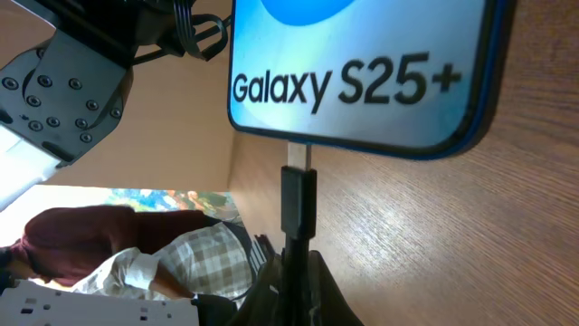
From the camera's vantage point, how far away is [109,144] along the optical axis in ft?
2.61

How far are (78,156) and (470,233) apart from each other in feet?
0.90

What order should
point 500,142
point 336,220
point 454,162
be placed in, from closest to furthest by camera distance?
point 500,142 < point 454,162 < point 336,220

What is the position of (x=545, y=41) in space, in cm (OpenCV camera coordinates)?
(15.8, -7.4, 17.8)

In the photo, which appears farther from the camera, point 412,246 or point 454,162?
point 412,246

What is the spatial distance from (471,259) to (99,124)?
27.0 centimetres

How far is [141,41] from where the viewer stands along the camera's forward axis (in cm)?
18.4

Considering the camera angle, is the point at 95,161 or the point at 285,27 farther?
the point at 95,161

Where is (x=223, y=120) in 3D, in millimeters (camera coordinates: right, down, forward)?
(-186, -121, 869)

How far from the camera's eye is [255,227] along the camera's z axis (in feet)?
2.17

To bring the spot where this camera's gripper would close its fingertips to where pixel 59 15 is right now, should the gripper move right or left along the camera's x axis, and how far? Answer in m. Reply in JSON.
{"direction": "left", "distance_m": 0.125}

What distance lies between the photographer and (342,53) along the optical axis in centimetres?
6.3

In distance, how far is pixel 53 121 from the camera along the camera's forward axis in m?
0.17

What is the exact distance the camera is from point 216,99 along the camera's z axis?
84.4 cm

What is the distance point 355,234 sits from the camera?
0.34 meters

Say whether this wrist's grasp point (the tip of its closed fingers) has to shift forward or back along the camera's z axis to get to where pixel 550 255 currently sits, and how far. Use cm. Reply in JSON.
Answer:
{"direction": "forward", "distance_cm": 7.5}

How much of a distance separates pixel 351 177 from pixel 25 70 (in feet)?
0.98

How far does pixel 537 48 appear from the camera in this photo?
181 mm

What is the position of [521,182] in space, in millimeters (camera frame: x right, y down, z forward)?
(149, 13, 185)

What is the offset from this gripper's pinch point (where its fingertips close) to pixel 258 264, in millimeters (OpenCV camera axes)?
(-56, 167, 482)

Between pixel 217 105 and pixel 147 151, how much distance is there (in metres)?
0.24

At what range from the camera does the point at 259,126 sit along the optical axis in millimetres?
85

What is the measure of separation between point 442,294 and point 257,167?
0.49 m

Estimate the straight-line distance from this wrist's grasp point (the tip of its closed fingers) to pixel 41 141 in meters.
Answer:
0.18

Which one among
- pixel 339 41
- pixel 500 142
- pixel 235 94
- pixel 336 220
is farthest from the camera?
pixel 336 220

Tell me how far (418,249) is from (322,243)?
0.16 metres

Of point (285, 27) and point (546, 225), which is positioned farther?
point (546, 225)
